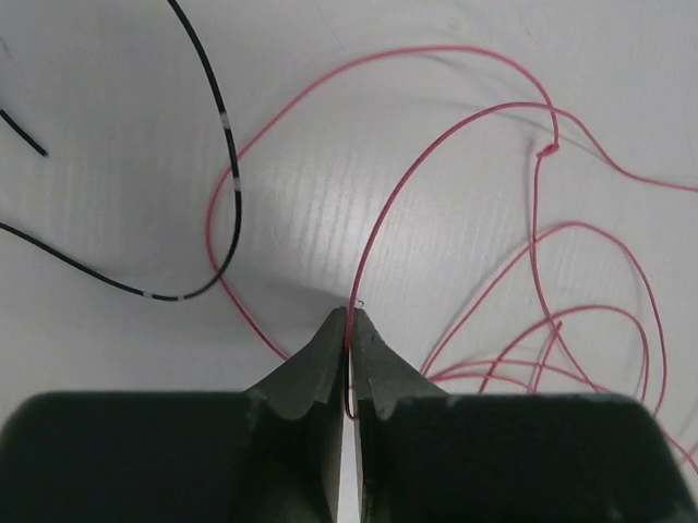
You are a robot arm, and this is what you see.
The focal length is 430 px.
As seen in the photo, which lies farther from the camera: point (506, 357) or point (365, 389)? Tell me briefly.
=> I'd go with point (506, 357).
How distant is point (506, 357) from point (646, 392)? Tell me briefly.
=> Somewhere around 8.5 cm.
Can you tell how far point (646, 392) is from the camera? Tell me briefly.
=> 19.9 cm or so.
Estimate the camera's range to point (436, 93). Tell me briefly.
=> Roughly 14.3 cm.
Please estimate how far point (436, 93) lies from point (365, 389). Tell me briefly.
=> Looks like 10.7 cm.
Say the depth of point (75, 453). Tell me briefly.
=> About 3.2 cm.
